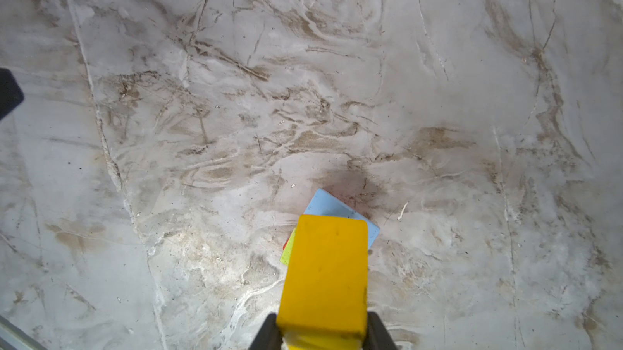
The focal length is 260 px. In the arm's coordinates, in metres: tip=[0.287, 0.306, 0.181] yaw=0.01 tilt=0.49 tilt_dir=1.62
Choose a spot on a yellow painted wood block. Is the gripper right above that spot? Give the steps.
Yellow painted wood block: pixel (324, 269)
Spot straight below the gripper: (319, 327)
Gap right in the picture ≈ 0.001 m
Gap up in the picture ≈ 0.018 m
Picture right, in the arm's axes = (cos(yaw), sin(yaw)) = (cos(0.01), sin(0.01)) = (1.000, 0.010)
Picture up, in the arm's axes = (-sin(yaw), cos(yaw)) = (-0.010, 1.000)
Move = gap right × picture right + gap up × picture up = 0.001 × (1.000, 0.010) + 0.018 × (-0.010, 1.000) = (0.001, 0.018) m
New position = tip + move = (0.287, 0.306) + (0.001, 0.018) = (0.288, 0.324) m
Length of the move = √(0.001² + 0.018²) = 0.018 m
Lined up (within 0.02 m)? 0.018 < 0.02, so yes
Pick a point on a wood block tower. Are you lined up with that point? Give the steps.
Wood block tower: pixel (331, 205)
Spot straight below the gripper: (319, 327)
Gap right in the picture ≈ 0.006 m
Gap up in the picture ≈ 0.033 m
Picture right, in the arm's axes = (cos(yaw), sin(yaw)) = (cos(0.01), sin(0.01)) = (1.000, 0.010)
Picture up, in the arm's axes = (-sin(yaw), cos(yaw)) = (-0.010, 1.000)
Move = gap right × picture right + gap up × picture up = 0.006 × (1.000, 0.010) + 0.033 × (-0.010, 1.000) = (0.006, 0.033) m
New position = tip + move = (0.287, 0.306) + (0.006, 0.033) = (0.293, 0.339) m
Length of the move = √(0.006² + 0.033²) = 0.034 m
Lined up (within 0.02 m)? 0.034 ≥ 0.02, so no
